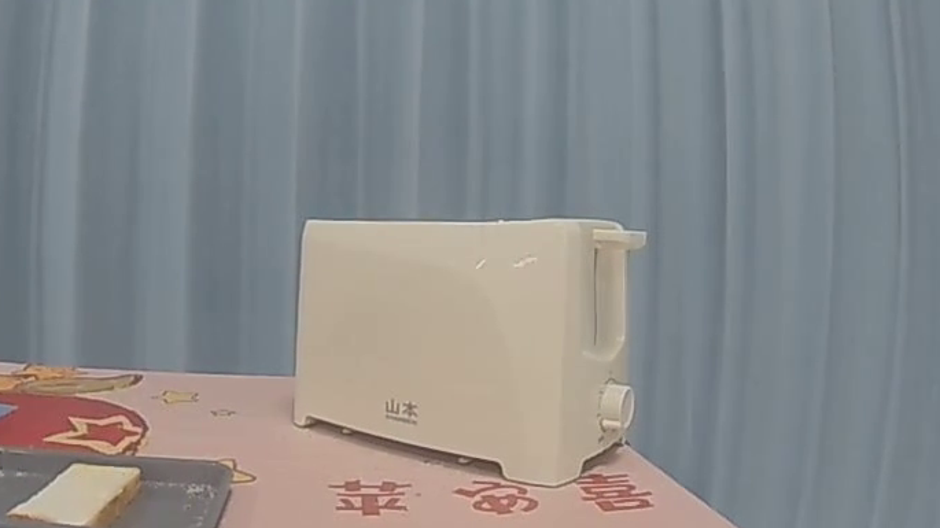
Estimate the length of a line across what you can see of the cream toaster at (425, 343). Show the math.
True span: about 23.5 cm
Edge pixels: (298, 335), (625, 356)
Apparent span = sqrt((625 - 298)^2 + (356 - 335)^2) = 328 px
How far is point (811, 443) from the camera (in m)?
1.255
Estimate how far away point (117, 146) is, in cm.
120.9
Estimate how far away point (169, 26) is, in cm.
121.6
